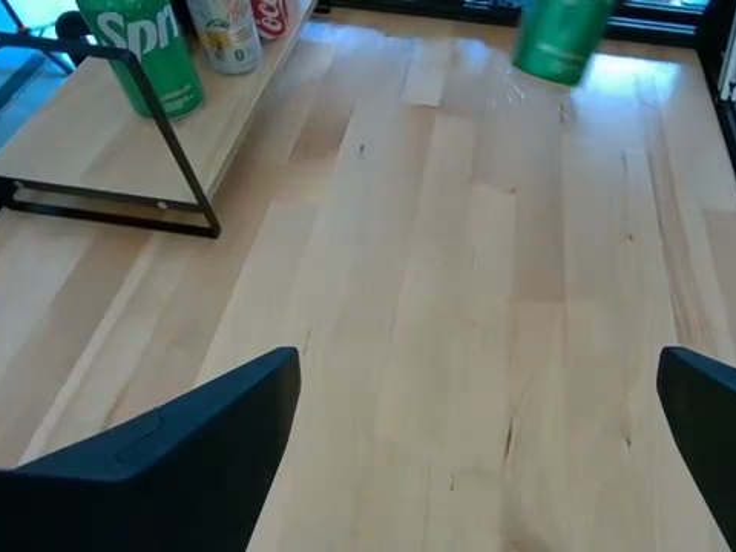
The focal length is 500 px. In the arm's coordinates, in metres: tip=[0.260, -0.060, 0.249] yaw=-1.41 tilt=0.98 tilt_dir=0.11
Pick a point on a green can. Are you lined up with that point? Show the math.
Green can: at (135, 25)
Spot straight below the gripper: (414, 546)
Gap right in the image: about -0.240 m
Gap up in the image: about 0.352 m
Image right, in the arm's axes = (cos(yaw), sin(yaw)) = (cos(-1.41), sin(-1.41)) = (0.160, -0.987)
Image up, in the arm's axes = (-sin(yaw), cos(yaw)) = (0.987, 0.160)
Move = gap right * image right + gap up * image up = -0.240 * (0.160, -0.987) + 0.352 * (0.987, 0.160) = (0.309, 0.293) m
Target = tip + move = (0.260, -0.060) + (0.309, 0.293) = (0.569, 0.233) m
Distance to move = sqrt(0.309^2 + 0.293^2) = 0.426 m
Lined up (within 0.02 m)? 0.426 >= 0.02, so no
